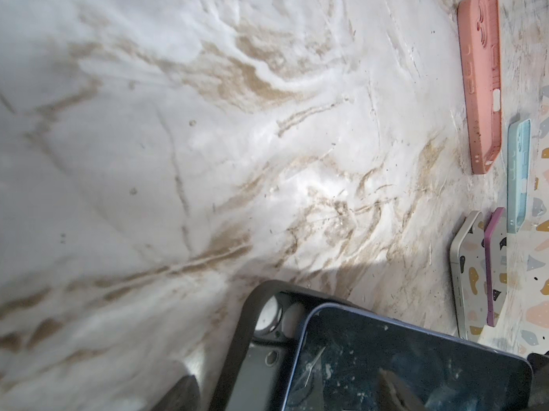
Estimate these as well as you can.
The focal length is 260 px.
Should the robot shift its gripper right or left to make more space between the gripper and the white phone @ (462, 277)?
Answer: Left
Which sideways direction, as seen in the image, moves the gripper toward the purple case @ (491, 265)?
Answer: Right
Will moving the gripper forward by 0.3 m undershoot the white phone @ (462, 277) at the fingertips?
Answer: No
Along the gripper's pointing axis, does a displacement of 0.3 m leave the fingertips short of the plane level with the purple case @ (491, 265)?
Answer: No
